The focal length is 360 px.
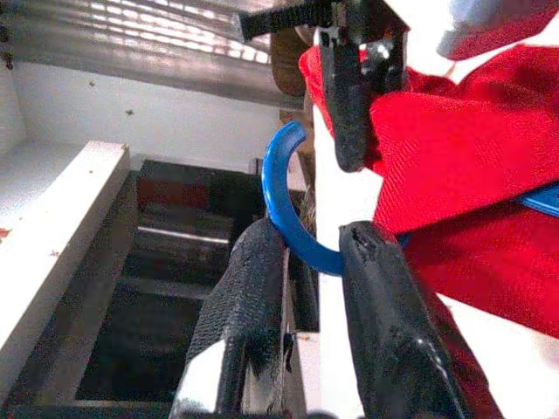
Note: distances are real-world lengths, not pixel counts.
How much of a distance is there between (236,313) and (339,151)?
171mm

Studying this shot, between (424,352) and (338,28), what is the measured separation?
0.169 metres

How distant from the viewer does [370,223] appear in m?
0.086

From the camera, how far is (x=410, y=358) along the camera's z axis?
0.058 meters

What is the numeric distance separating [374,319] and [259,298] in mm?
22

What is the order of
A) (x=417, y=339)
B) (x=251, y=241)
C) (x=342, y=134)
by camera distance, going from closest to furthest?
(x=417, y=339)
(x=251, y=241)
(x=342, y=134)

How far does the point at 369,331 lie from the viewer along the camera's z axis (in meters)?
0.067

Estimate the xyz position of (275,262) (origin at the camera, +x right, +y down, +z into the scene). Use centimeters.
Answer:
(-0.2, 1.1, 7.5)

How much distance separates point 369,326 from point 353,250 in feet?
0.061

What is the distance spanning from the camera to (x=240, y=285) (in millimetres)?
66

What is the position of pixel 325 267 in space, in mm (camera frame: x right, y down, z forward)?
(11, 15, 94)

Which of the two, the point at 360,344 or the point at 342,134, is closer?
the point at 360,344

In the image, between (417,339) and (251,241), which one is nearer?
(417,339)

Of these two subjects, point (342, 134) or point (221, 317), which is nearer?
point (221, 317)

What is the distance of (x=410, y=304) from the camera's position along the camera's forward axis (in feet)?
0.209

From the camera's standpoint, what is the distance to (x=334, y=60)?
187mm

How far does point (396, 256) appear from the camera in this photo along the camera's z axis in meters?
0.074

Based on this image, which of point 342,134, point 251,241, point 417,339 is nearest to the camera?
point 417,339

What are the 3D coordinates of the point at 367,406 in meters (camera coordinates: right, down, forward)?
(0.016, 0.037, 0.066)

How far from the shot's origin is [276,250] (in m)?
0.079

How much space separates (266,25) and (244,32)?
13 millimetres

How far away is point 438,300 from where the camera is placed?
69 millimetres
